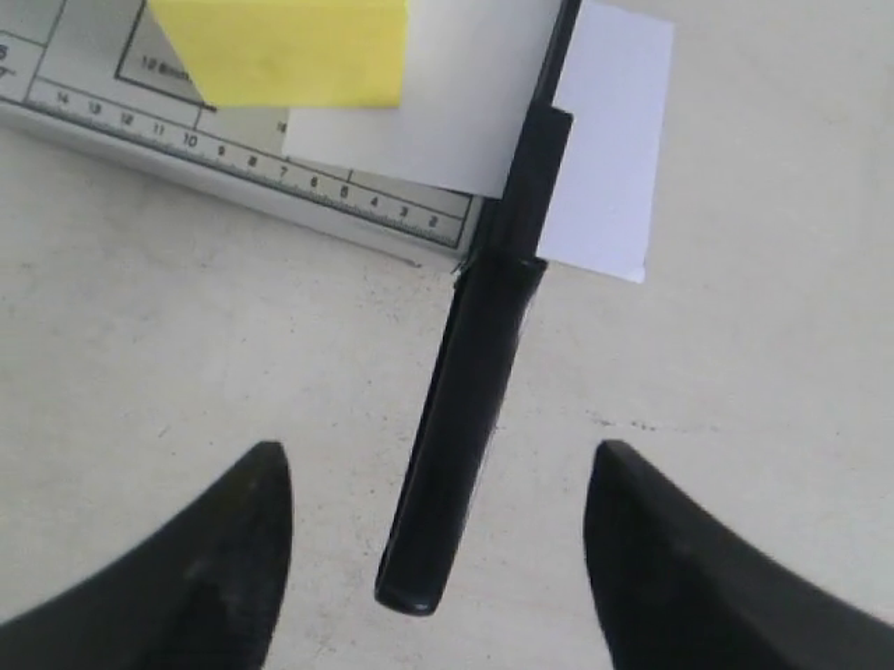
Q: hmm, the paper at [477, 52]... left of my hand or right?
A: The lateral correction needed for the paper at [477, 52] is to the right.
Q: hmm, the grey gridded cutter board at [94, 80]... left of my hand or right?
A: The lateral correction needed for the grey gridded cutter board at [94, 80] is to the left.
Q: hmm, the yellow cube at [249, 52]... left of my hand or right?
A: The lateral correction needed for the yellow cube at [249, 52] is to the left.
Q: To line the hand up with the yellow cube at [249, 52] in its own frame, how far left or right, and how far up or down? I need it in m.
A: To center the yellow cube at [249, 52] on the tool axis, the gripper moves 0.051 m to the left and 0.071 m up.
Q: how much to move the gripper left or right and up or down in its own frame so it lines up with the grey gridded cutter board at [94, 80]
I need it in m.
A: In gripper coordinates, pointing the fingers straight at the grey gridded cutter board at [94, 80] calls for a shift of 0.108 m to the left and 0.062 m up.
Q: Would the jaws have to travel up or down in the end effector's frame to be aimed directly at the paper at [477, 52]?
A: In the gripper's own frame, pointing straight at the paper at [477, 52] requires the gripper to move up.
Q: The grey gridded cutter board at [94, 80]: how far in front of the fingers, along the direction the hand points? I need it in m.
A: In the gripper's forward direction, the gap from the tips to the grey gridded cutter board at [94, 80] measures 0.128 m.
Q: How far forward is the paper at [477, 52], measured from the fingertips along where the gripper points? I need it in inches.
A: The approach depth from the fingertips to the paper at [477, 52] is about 5.6 in.
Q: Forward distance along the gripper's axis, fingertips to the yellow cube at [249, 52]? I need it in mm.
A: To be level with the yellow cube at [249, 52], the gripper must still advance 97 mm.
